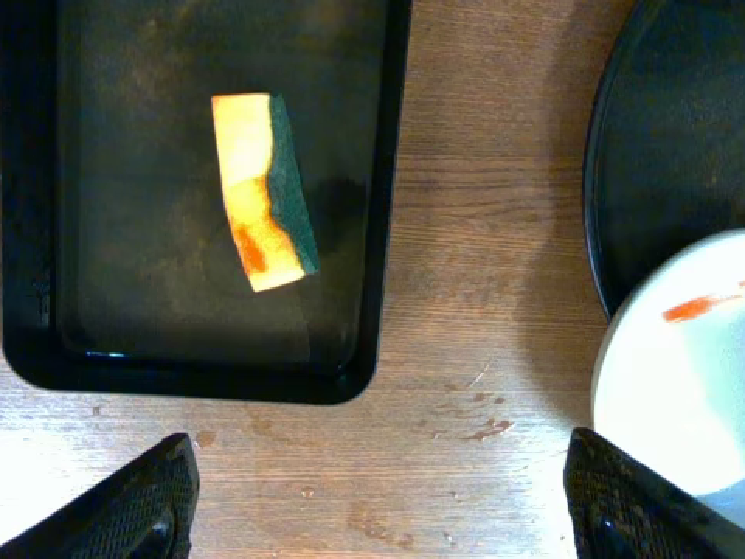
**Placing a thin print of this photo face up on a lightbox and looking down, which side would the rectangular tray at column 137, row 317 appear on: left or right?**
Left

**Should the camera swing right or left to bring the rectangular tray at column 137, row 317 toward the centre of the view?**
Left

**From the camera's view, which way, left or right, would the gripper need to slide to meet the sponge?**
Left

